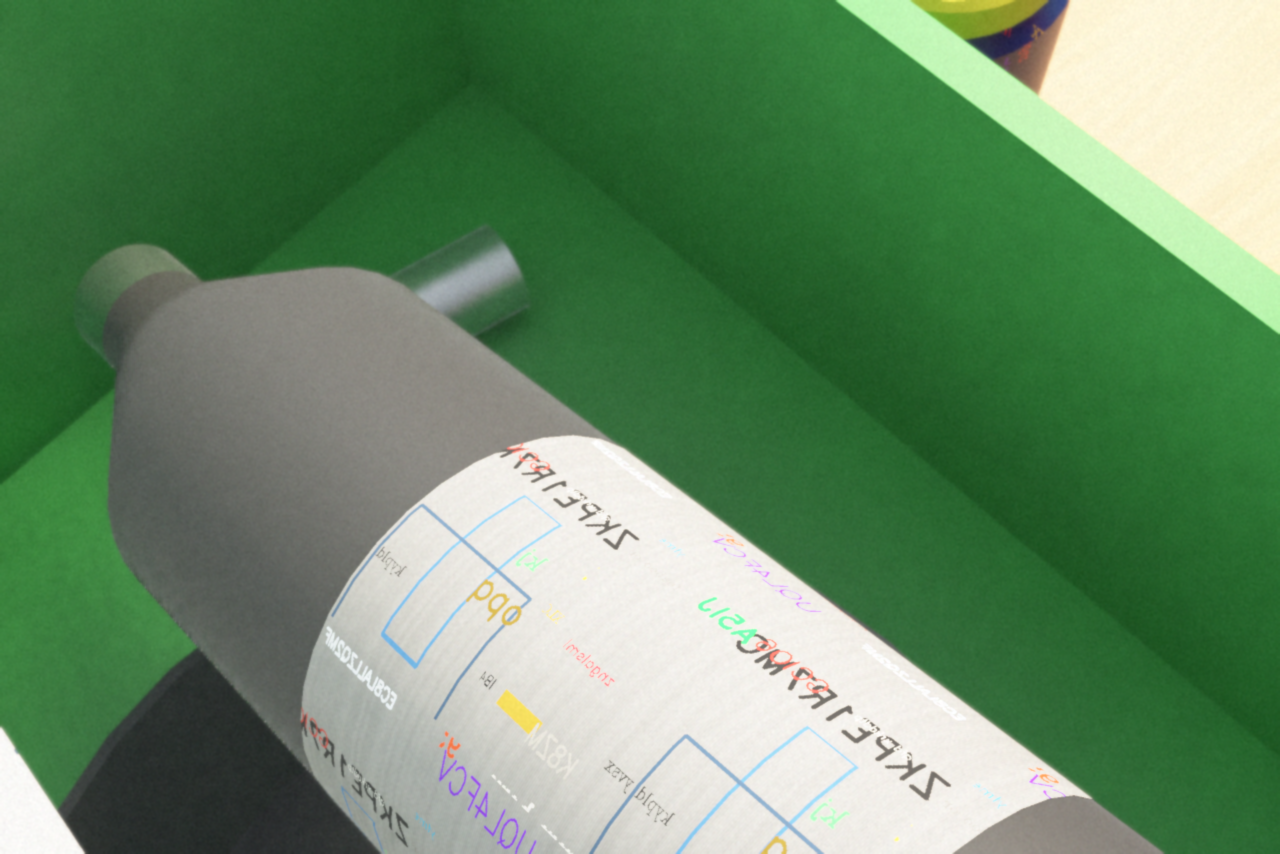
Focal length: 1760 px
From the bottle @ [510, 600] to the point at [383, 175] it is 28.1cm.
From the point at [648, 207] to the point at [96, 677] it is 20.7cm.
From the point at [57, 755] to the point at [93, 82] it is 18.2cm.
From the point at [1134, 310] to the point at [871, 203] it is 7.6cm.
